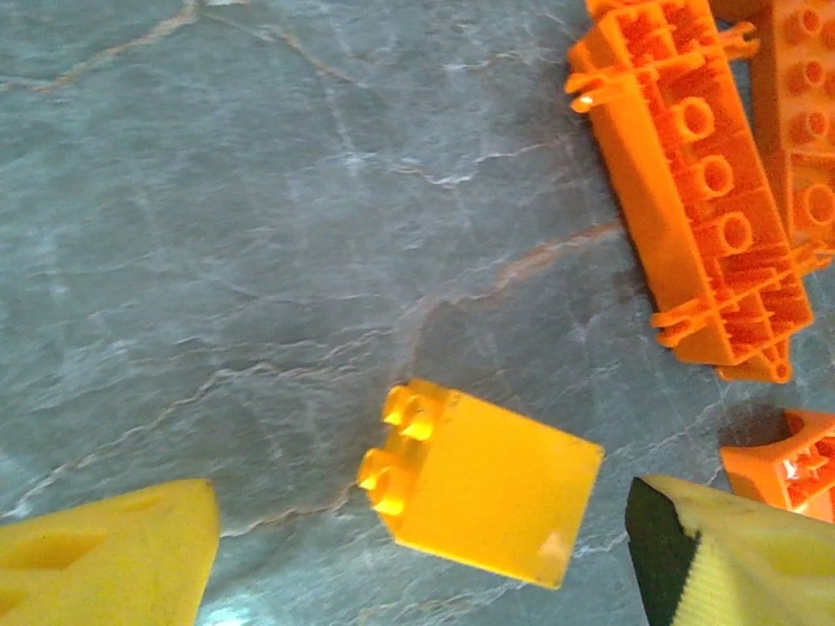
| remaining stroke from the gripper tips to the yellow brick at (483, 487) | 0.009 meters |
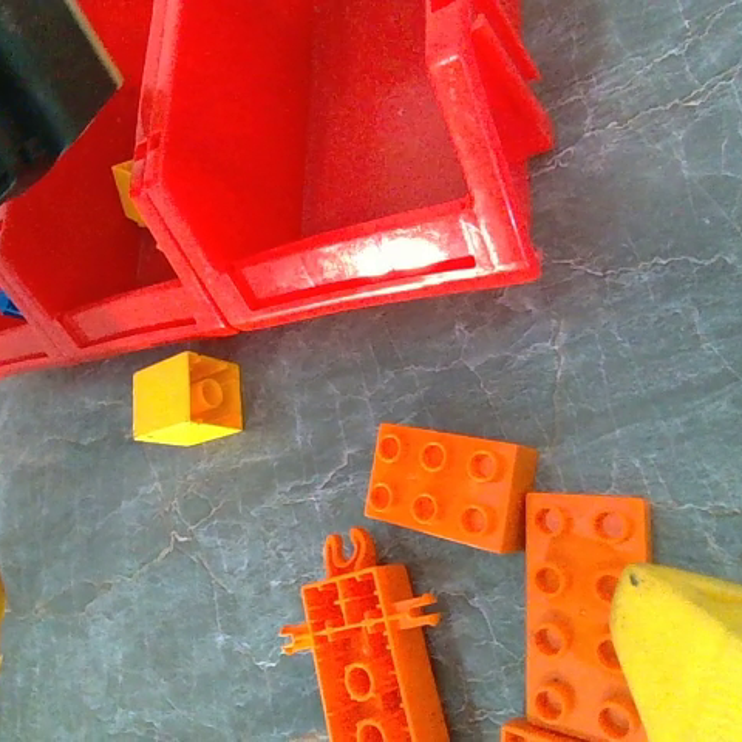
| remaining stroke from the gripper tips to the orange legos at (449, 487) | 0.081 meters |
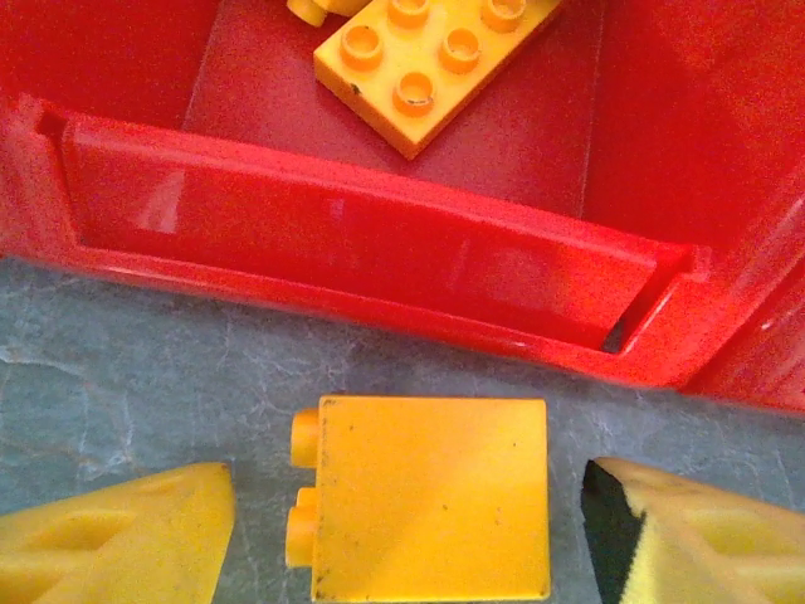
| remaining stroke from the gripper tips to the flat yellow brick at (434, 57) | 0.058 meters |
